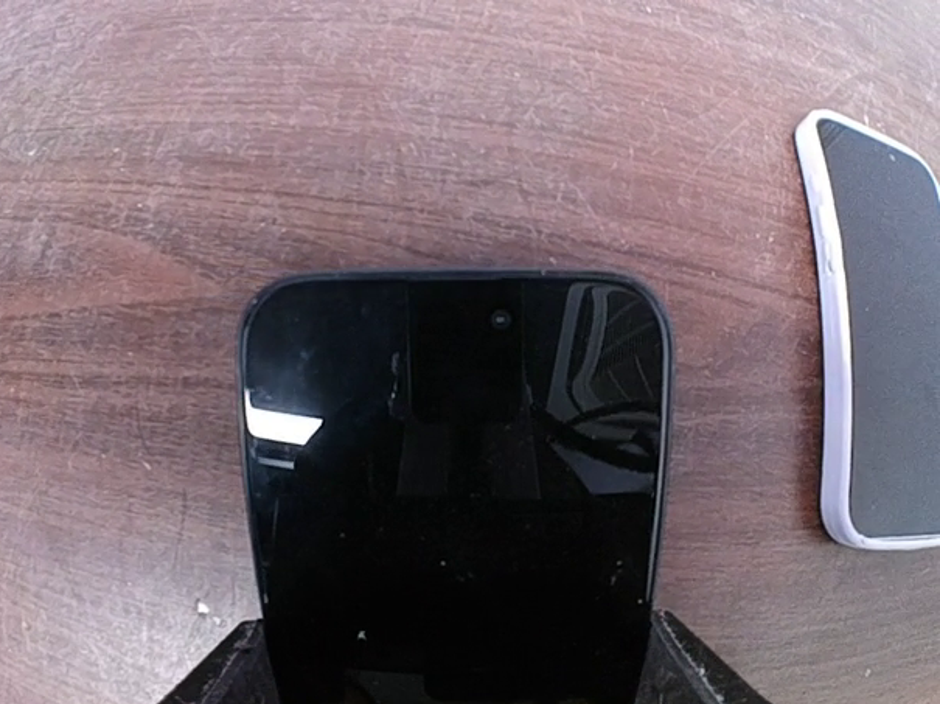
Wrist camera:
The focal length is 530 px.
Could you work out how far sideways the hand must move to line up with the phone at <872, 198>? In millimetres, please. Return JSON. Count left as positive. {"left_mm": -146}
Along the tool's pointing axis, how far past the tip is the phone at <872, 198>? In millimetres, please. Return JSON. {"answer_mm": 87}
